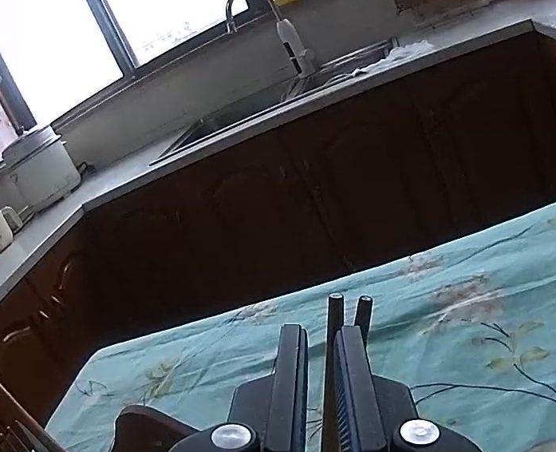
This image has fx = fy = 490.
<question>Say whether the spot at pixel column 396, row 153 sits closer to the lens than the spot at pixel column 291, row 256 does.
(a) No
(b) Yes</question>
<answer>b</answer>
<question>I need to know if the spot at pixel column 79, row 387 is closer than 0.4 meters to the camera.
(a) No
(b) Yes</question>
<answer>a</answer>
<question>depth of the spot at pixel column 88, row 20
(a) 1.96 meters
(b) 2.80 meters
(c) 4.02 meters</question>
<answer>a</answer>
